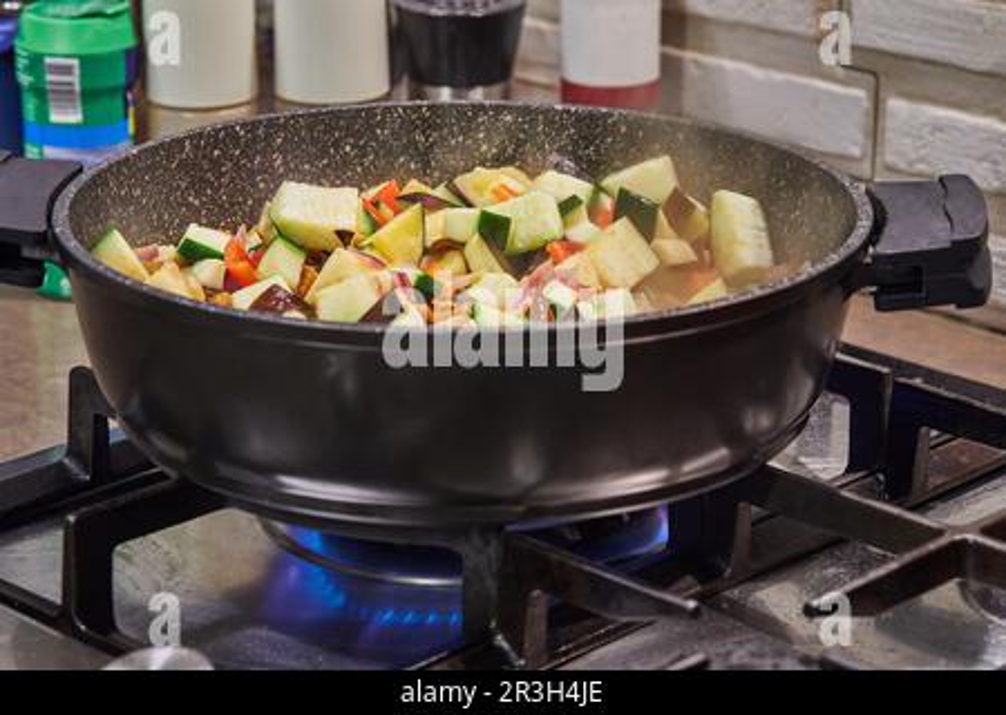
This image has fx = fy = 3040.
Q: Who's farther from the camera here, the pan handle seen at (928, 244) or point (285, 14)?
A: Point (285, 14).
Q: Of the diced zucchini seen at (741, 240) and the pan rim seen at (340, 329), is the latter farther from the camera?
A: No.
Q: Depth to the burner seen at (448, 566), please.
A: 104.7 centimeters.
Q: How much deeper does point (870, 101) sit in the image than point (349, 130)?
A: 19.4 centimeters.
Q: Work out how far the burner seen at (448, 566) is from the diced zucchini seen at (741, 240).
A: 16.4 centimeters.
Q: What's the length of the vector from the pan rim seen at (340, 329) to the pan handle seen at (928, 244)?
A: 21.6 centimeters.
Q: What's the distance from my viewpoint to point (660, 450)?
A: 95.9 centimeters.
